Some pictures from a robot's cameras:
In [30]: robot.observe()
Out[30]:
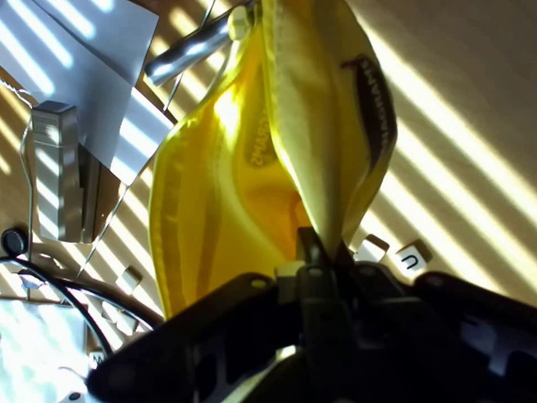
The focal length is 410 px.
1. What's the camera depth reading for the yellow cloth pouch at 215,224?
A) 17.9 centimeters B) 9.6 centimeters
A
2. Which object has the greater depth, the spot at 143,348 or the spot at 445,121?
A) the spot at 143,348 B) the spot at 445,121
B
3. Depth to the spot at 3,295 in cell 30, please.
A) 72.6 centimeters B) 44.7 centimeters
B
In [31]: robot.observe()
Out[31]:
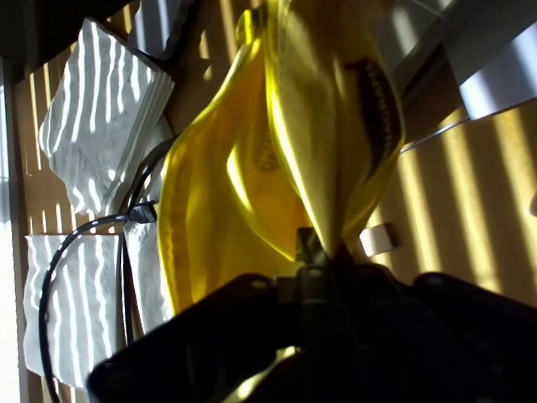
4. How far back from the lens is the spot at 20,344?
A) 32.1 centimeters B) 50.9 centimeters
B
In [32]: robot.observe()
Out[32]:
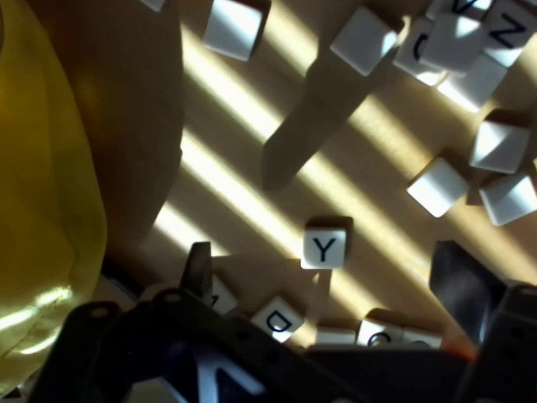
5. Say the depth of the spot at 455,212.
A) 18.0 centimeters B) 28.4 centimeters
A
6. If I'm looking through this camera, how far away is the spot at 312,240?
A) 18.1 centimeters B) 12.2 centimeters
A
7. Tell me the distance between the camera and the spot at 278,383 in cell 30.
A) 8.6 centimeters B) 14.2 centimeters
A
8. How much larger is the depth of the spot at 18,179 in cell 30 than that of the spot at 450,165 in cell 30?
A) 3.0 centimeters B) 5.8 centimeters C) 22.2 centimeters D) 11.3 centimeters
D
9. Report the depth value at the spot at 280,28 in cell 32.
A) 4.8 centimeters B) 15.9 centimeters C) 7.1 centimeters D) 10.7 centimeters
B
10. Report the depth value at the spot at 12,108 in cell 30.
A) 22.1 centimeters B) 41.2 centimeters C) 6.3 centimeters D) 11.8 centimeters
B
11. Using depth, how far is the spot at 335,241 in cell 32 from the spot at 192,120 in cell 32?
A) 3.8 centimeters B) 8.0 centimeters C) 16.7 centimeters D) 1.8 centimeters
B
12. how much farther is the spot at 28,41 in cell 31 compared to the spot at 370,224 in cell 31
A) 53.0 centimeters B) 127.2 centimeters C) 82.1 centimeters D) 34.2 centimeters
D
